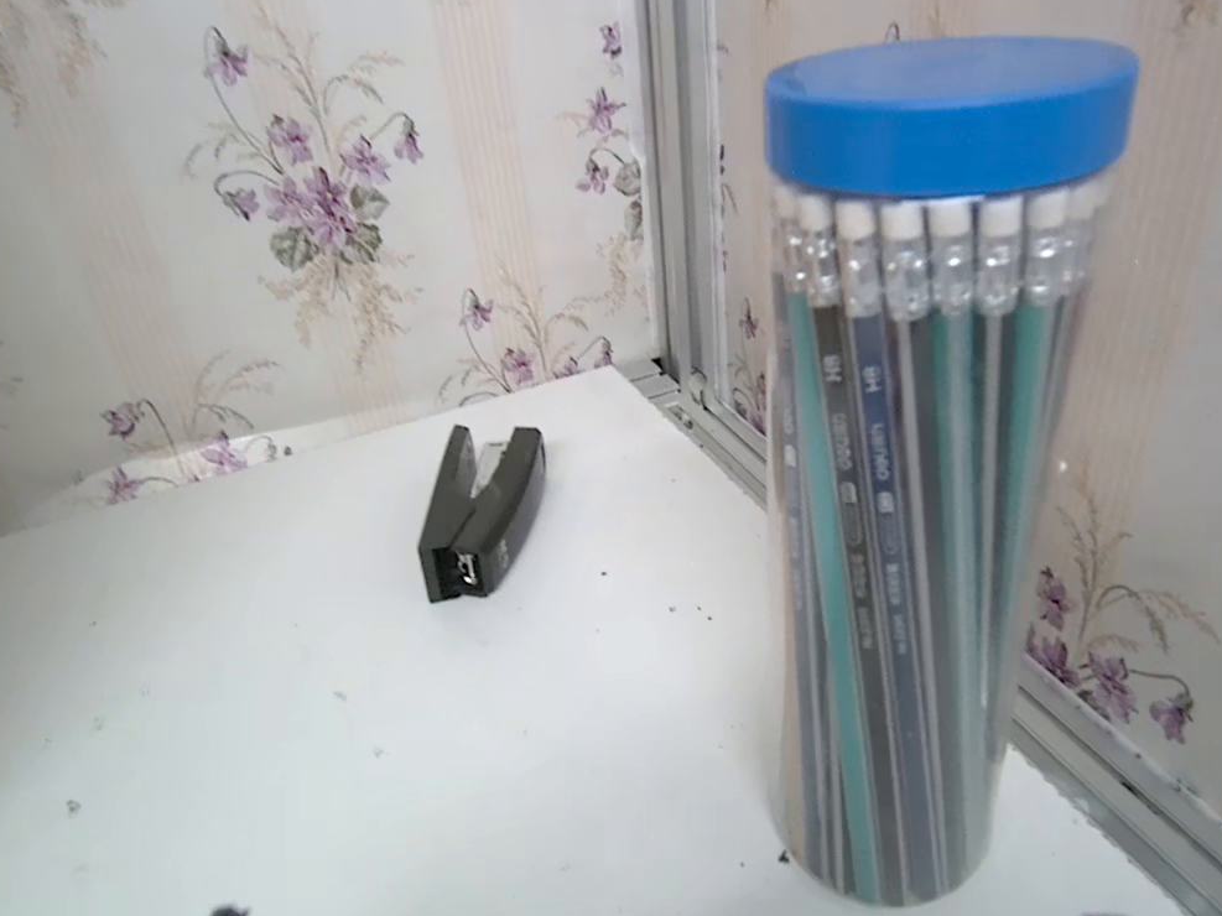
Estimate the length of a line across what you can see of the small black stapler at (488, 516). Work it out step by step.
True span ~ 4.7 cm
Edges: (430, 499), (528, 528)
Span in pixels = sqrt((528 - 430)**2 + (528 - 499)**2) = 102 px
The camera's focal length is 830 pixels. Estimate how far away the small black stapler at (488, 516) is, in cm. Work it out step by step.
Depth = focal length * true span / span in pixels = 830 * 4.7 / 102 = 38.2 cm
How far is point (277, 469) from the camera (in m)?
0.47
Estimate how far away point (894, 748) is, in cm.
21.4
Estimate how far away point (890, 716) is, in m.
0.21
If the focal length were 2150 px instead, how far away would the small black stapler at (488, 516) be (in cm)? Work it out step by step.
Depth = focal length * true span / span in pixels = 2150 * 4.7 / 102 = 99.1 cm
